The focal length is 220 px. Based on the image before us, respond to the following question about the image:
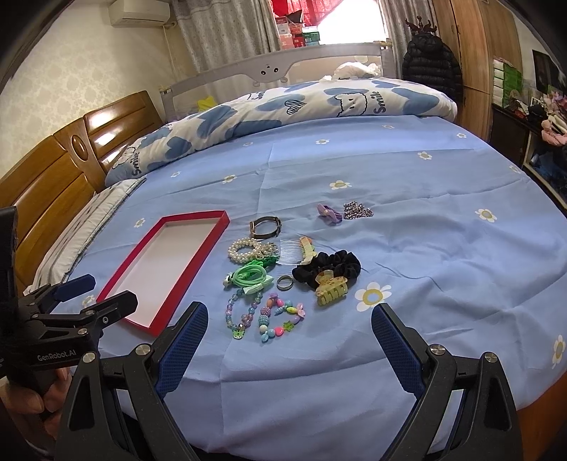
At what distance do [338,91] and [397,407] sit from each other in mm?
1134

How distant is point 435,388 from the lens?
0.047 m

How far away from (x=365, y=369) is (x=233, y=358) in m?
0.144

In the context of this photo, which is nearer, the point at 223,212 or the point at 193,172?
the point at 223,212

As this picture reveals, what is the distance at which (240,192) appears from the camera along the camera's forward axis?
53.2 centimetres

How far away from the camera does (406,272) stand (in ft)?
0.854

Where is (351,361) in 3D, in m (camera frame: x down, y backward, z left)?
(0.121, -0.195, -0.065)

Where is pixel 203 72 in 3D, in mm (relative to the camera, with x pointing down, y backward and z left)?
(-1363, -1236, 679)

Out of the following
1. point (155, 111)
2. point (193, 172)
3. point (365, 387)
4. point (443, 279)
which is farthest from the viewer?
point (155, 111)

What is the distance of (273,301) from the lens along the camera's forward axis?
0.904 feet

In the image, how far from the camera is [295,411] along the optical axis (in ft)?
0.550

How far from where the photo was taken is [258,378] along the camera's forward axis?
198 millimetres

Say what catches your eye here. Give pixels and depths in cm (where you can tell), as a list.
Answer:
- pearl bracelet (243, 250)
- wooden headboard (53, 177)
- black scrunchie (330, 265): 28.7 cm
- chain (358, 212)
- comb (299, 250): 34.4 cm
- ring (284, 283)

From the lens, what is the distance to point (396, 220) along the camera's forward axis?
0.336m

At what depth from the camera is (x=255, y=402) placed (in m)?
0.179

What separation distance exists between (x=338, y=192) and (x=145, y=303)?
0.438 meters

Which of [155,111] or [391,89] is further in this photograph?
[155,111]

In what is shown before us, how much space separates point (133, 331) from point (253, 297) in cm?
21.7
